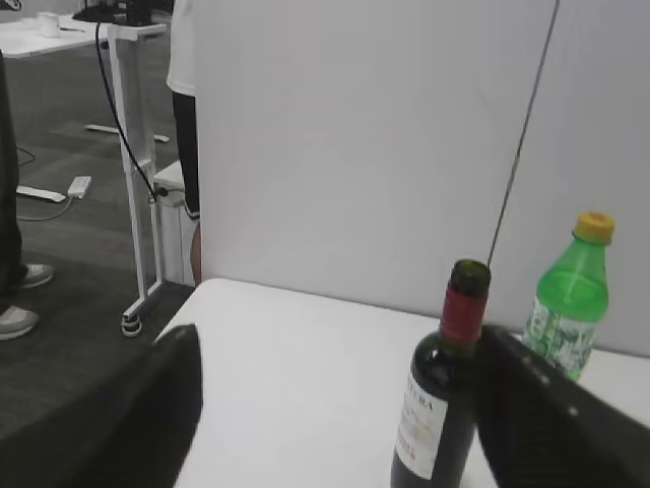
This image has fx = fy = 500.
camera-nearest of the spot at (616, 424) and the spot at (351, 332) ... the spot at (616, 424)
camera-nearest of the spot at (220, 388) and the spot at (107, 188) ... the spot at (220, 388)
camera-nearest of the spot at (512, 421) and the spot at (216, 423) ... the spot at (512, 421)
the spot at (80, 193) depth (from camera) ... 2.36 metres
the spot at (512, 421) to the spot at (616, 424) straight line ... 0.02 metres
